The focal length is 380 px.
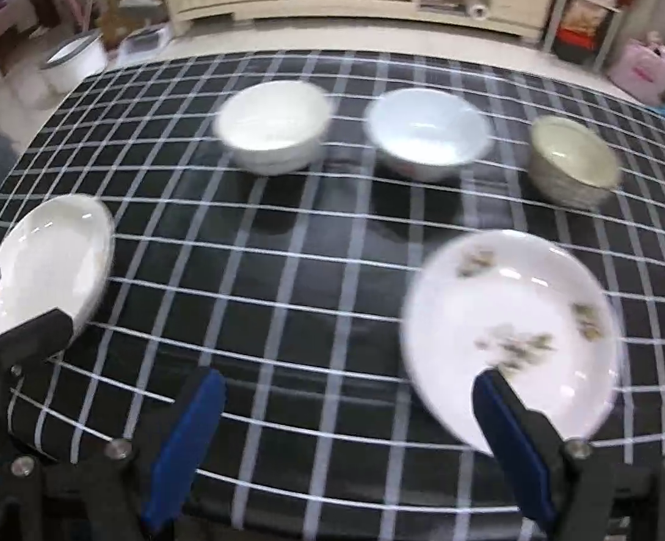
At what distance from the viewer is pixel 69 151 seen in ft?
1.37

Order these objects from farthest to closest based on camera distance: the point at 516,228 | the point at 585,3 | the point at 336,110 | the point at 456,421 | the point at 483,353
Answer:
the point at 585,3 → the point at 336,110 → the point at 516,228 → the point at 483,353 → the point at 456,421

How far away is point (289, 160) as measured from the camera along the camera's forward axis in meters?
0.31

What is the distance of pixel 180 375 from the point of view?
0.878 ft

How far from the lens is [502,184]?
34.9 cm

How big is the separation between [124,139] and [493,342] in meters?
0.48

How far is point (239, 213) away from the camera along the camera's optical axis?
1.123 feet

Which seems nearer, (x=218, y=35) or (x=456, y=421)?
(x=456, y=421)

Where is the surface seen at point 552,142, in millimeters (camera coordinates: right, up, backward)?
(225, 132, -321)

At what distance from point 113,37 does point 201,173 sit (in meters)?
1.80

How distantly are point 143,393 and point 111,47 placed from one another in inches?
78.77

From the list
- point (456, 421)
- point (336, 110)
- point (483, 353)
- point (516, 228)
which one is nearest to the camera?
point (456, 421)

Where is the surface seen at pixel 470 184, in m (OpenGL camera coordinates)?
(0.138, 0.087, -0.350)

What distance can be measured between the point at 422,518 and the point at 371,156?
0.33 m

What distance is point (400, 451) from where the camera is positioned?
0.23 m

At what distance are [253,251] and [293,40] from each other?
1.35 metres

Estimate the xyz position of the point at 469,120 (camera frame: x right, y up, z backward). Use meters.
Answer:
(0.136, 0.151, -0.334)

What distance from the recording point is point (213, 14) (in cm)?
135.6

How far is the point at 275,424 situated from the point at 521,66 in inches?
62.19

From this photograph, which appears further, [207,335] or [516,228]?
[516,228]

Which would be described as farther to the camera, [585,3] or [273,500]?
[585,3]

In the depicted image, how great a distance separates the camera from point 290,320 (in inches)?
11.36

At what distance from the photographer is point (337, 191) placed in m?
0.35
